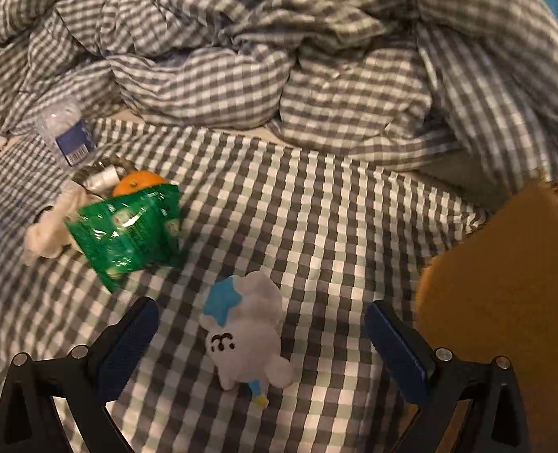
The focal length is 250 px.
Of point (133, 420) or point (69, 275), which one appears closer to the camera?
point (133, 420)

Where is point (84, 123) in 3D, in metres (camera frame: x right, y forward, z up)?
(-0.236, 0.217, 0.128)

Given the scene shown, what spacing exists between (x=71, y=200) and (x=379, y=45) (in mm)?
338

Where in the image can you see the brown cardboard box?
(513, 312)

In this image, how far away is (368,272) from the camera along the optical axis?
7.75 inches

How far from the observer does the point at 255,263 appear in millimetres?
191

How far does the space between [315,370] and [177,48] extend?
373 millimetres

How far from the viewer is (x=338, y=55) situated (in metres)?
0.23

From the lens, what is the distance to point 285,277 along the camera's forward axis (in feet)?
0.61

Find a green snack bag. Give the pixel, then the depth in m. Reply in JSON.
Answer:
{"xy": [126, 231], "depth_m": 0.147}

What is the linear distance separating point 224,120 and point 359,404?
30.9 centimetres

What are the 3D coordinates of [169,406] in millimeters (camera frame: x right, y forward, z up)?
(-67, 115, -113)

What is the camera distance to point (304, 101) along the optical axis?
10.19 inches

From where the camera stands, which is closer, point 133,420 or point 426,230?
point 133,420

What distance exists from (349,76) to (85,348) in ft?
1.01

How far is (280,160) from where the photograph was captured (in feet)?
0.83

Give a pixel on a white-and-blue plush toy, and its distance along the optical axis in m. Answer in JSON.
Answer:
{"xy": [247, 332], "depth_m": 0.121}

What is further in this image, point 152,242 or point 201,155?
point 201,155

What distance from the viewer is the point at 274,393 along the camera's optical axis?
0.432 feet

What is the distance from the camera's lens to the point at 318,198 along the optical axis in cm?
23.6
